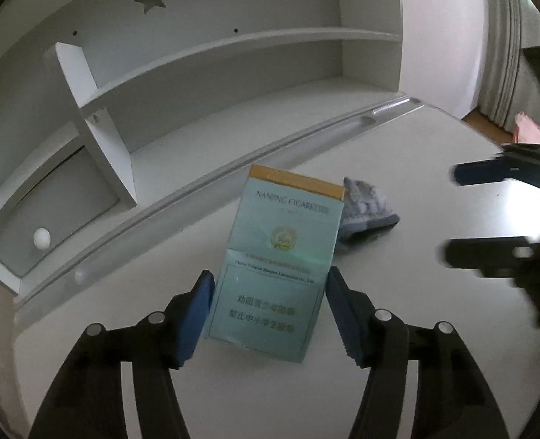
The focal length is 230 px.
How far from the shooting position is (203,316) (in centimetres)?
9.6

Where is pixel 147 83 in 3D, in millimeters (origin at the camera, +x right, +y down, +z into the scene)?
(-106, -119, 150)

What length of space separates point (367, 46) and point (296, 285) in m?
0.48

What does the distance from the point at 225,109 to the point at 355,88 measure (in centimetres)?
25.5

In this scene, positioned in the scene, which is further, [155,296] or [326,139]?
[326,139]

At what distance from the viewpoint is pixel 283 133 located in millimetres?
270

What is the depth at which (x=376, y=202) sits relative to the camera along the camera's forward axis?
15.2cm

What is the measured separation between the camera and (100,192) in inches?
7.67

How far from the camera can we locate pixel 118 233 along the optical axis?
19.4cm

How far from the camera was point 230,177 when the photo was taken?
22.7cm

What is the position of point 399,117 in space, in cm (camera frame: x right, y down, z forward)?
(20.4, -16.0, 28.7)

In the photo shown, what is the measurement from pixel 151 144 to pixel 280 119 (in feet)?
0.66

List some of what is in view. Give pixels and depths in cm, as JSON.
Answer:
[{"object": "pale green cigarette pack", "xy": [277, 261], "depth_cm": 11.5}, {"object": "crumpled grey-blue wad", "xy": [368, 209], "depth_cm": 14.8}]

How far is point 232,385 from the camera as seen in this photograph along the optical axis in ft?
0.36

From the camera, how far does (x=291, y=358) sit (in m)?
0.10

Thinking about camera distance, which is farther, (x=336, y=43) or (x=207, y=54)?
(x=336, y=43)

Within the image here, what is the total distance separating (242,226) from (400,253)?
122 millimetres

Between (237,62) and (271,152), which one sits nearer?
(271,152)
